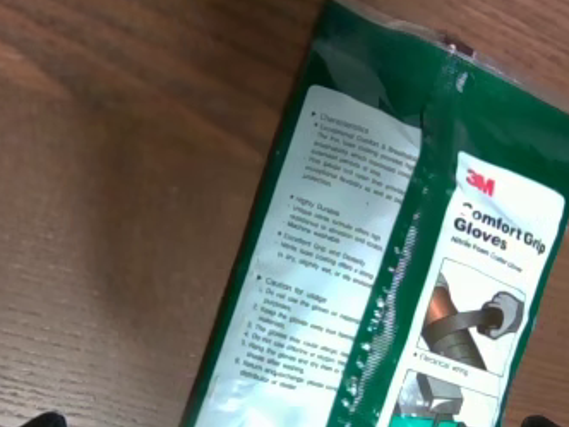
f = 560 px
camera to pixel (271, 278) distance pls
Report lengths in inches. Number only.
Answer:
8.4
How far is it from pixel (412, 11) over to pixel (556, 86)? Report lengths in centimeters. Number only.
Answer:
8.0
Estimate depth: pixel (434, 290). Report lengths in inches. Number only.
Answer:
8.9
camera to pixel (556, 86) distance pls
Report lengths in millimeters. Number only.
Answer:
267
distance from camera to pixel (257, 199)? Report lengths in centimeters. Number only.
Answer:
22.4
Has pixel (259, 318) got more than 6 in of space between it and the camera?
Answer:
Yep
